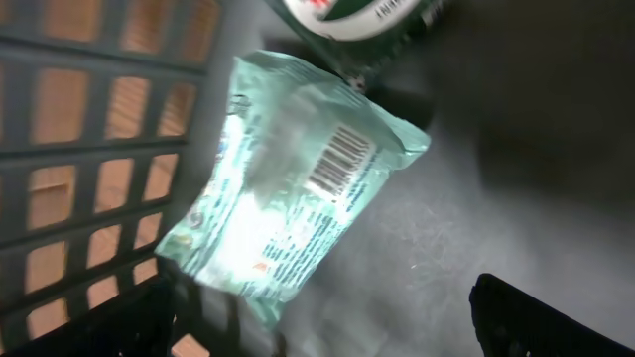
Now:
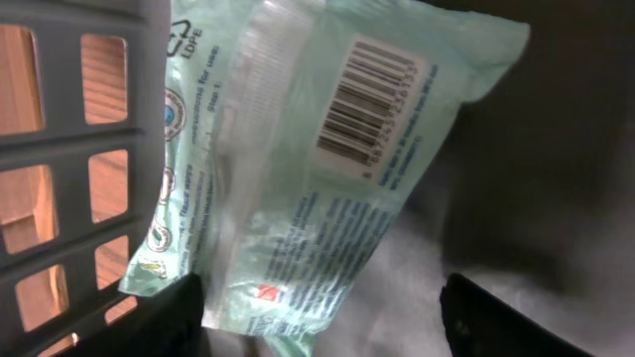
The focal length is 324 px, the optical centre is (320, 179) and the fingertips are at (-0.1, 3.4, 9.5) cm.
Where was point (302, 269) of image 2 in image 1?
[285, 252]
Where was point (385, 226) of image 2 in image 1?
[340, 233]
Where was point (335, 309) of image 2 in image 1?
[302, 283]
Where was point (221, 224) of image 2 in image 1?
[239, 217]
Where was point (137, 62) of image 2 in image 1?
[198, 101]
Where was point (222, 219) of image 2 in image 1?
[240, 214]
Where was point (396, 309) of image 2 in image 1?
[343, 295]
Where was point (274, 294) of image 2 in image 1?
[264, 267]
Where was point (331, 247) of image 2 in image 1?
[306, 241]
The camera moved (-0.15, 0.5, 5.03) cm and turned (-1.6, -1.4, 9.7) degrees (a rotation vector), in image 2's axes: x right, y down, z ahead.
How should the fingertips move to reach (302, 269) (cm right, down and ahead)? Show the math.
Match in image 1: (285, 252)
Lens distortion: small
Without the rotation = (285, 252) rotated by (1.6, 1.4, -9.7) degrees = (305, 247)
Disparity in y = 247 - 269 = -22 px
Pixels from centre = 247 - 179 = 68 px
Depth = (focal length * move down - pixels from centre * move ahead) / disparity = (324 * 0.5 - 68 * 5.03) / (-22) = (162 - 342.04) / (-22) = -180.04 / (-22) = 8.2 cm
Right of the camera = (x - centre x) * depth / focal length = (302 - 320) * 8.2 / 324 = -0.5 cm
Down from the camera = (y - centre y) * depth / focal length = (269 - 179) * 8.2 / 324 = 2.3 cm
From the fingertips = (right, down, depth) - fingertips = (-0.5, 2.3, 8.2) - (-0.1, 3.4, 9.5) = (-0.4, -1.1, -1.3) cm
Would the fingertips close on that exact spot? maybe
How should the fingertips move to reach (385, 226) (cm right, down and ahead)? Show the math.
Match in image 1: (340, 233)
Lens distortion: small
Without the rotation = (340, 233) rotated by (1.6, 1.4, -9.7) degrees = (356, 219)
Disparity in x = 356 - 385 = -29 px
Pixels from centre = 356 - 320 = 36 px
Depth = (focal length * move right - pixels from centre * move ahead) / disparity = (324 * (-0.15) - 36 * 5.03) / (-29) = (-48.6 - 181.08) / (-29) = -229.68 / (-29) = 7.9 cm
Right of the camera = (x - centre x) * depth / focal length = (385 - 320) * 7.9 / 324 = 1.6 cm
Down from the camera = (y - centre y) * depth / focal length = (226 - 179) * 7.9 / 324 = 1.1 cm
From the fingertips = (right, down, depth) - fingertips = (1.6, 1.1, 7.9) - (-0.1, 3.4, 9.5) = (1.7, -2.3, -1.6) cm
Would the fingertips close on that exact spot? no
